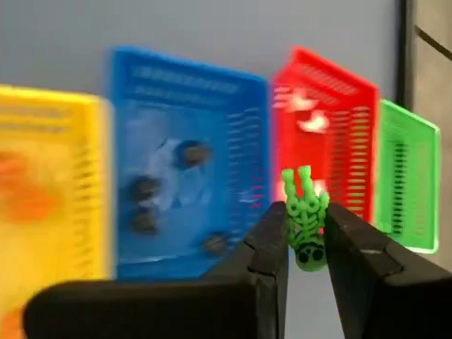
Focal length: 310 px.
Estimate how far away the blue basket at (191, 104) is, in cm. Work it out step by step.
True span ≈ 11.1 cm
Edges: (116, 163), (269, 160)
Span in the image = √((269 − 116)² + (163 − 160)²) = 153 px
Depth = focal length × true span / span in the image = 310 × 11.1 / 153 = 22.5 cm
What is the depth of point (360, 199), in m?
0.297
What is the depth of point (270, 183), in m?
0.227
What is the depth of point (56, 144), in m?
0.199
